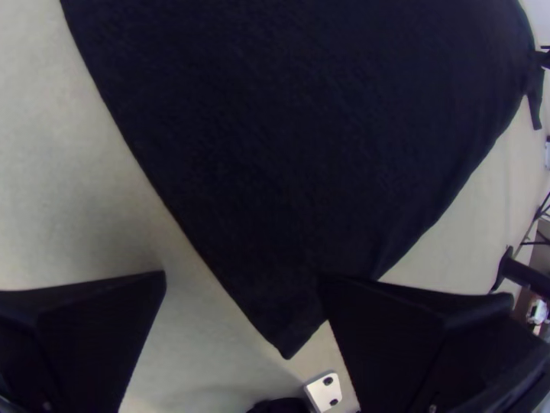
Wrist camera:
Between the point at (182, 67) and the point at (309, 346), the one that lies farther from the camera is the point at (309, 346).
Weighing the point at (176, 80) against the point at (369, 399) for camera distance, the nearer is the point at (369, 399).
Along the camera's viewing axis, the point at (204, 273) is 11.5 centimetres out.
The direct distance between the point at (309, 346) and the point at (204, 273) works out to 8.7 centimetres.
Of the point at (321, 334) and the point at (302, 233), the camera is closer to the point at (302, 233).
